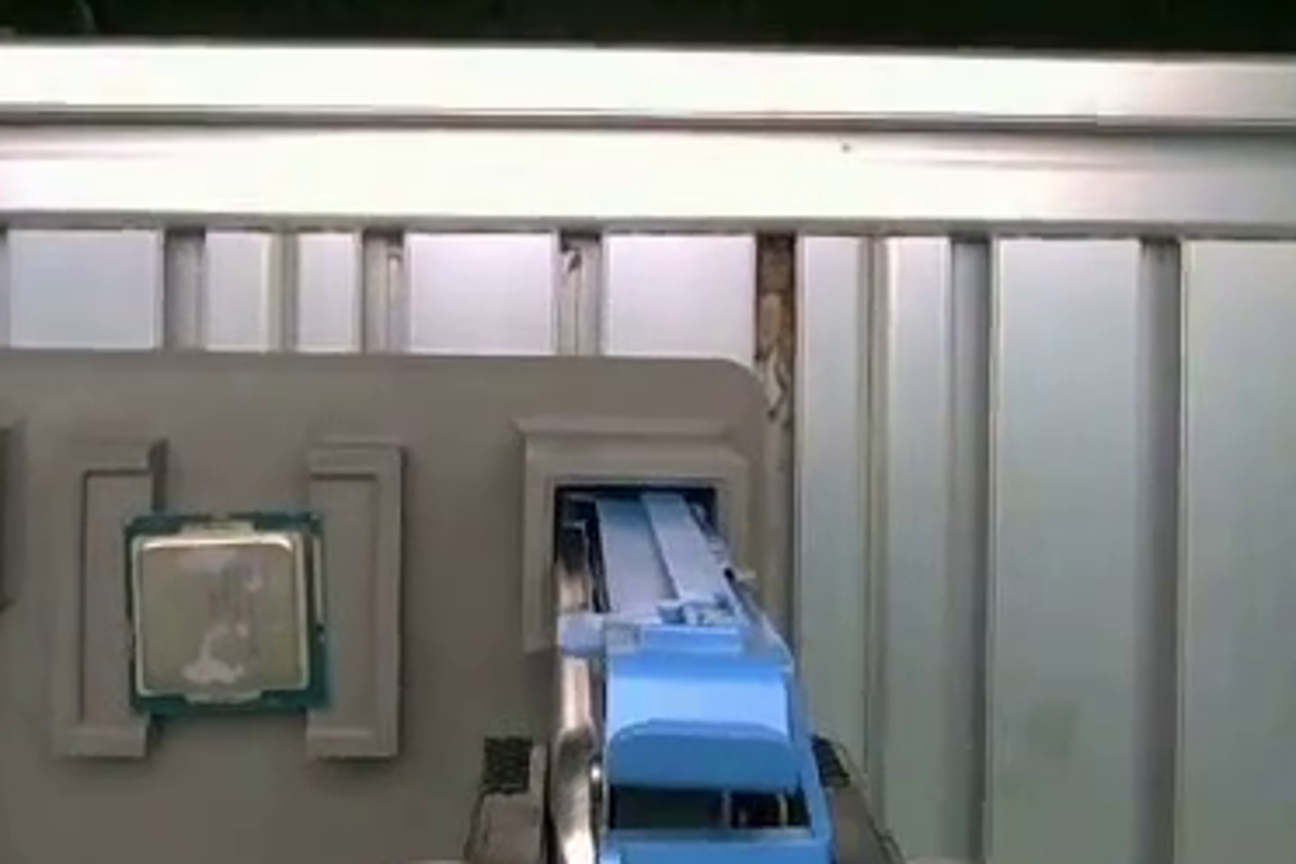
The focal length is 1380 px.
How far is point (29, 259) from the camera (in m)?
0.276
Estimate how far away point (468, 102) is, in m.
0.279
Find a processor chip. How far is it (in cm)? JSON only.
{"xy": [228, 607], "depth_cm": 25.7}
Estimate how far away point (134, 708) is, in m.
0.259
